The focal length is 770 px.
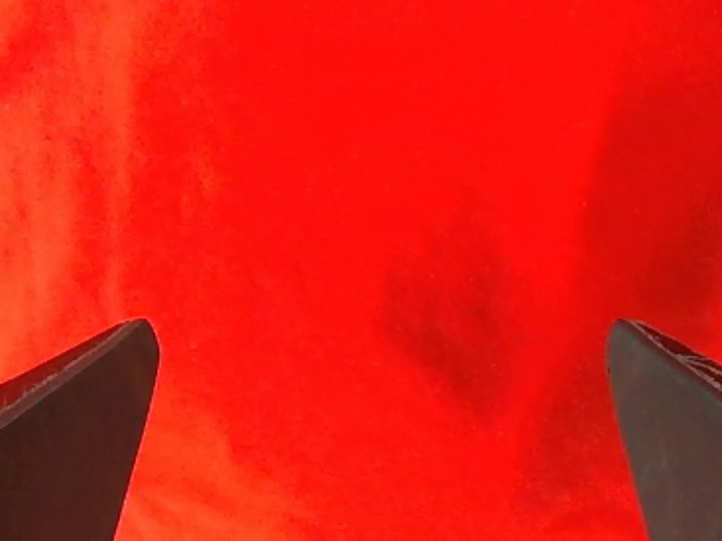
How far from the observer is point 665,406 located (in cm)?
11.9

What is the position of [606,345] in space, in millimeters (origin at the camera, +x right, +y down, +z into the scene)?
(50, 15, 154)

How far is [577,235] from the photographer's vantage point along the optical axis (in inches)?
6.33

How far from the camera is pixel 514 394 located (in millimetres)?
182

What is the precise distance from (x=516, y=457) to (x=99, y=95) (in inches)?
5.74

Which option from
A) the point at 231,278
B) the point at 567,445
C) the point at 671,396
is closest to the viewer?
the point at 671,396

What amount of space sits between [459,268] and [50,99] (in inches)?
5.14

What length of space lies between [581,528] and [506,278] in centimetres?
6.5

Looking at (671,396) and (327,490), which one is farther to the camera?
(327,490)

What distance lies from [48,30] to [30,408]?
14.6 centimetres

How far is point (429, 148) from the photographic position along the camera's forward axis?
6.63 inches

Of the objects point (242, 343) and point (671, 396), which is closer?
point (671, 396)

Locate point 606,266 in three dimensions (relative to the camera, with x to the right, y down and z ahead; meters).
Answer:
(0.051, -0.001, 0.159)

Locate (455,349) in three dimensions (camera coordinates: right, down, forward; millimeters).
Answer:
(23, 19, 185)

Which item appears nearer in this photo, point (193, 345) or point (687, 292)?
point (687, 292)

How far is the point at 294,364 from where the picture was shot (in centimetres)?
21.1

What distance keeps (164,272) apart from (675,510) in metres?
0.153

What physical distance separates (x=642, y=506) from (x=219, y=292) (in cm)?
12.5

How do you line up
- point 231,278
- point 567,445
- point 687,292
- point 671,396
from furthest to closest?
point 231,278 > point 567,445 > point 687,292 > point 671,396

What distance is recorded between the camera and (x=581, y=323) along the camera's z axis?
6.58 inches

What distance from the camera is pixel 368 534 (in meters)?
0.220

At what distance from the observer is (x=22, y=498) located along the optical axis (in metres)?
0.100

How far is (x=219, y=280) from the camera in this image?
212 millimetres
